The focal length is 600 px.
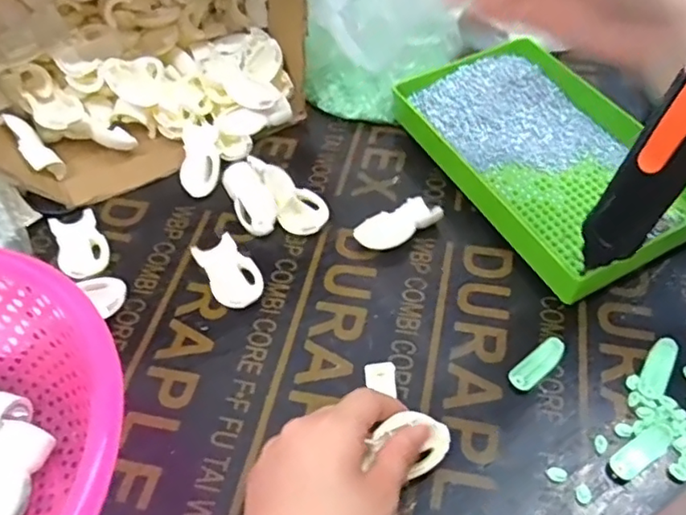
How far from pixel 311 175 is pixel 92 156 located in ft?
0.616

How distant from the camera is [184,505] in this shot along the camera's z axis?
0.354m

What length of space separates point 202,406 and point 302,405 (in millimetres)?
65

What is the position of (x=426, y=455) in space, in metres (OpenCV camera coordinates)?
(0.049, 0.116, 0.347)

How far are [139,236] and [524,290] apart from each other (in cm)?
29.8

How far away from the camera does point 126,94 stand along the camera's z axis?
49.7 cm

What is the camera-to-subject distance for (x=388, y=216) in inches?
18.24

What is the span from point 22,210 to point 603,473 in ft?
1.520

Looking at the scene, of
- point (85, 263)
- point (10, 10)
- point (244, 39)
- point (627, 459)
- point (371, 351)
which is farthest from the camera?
point (244, 39)

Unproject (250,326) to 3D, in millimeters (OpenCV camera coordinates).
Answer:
(-64, 48, 424)

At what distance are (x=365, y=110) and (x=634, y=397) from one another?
325 millimetres

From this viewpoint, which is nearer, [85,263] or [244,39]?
[85,263]

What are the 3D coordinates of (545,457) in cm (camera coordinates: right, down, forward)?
(12.2, 12.0, 35.1)

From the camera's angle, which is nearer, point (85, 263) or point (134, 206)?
point (85, 263)

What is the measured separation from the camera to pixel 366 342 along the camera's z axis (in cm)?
41.1

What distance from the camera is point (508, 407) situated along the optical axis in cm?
37.3

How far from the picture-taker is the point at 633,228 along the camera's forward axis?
12.61 inches

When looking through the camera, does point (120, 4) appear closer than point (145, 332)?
No

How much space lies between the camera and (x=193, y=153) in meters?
0.507

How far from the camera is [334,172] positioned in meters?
0.514

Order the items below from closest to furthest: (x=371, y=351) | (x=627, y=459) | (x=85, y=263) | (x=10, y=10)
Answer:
(x=627, y=459) → (x=371, y=351) → (x=85, y=263) → (x=10, y=10)

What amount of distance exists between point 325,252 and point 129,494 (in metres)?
0.207

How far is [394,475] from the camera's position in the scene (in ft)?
0.997
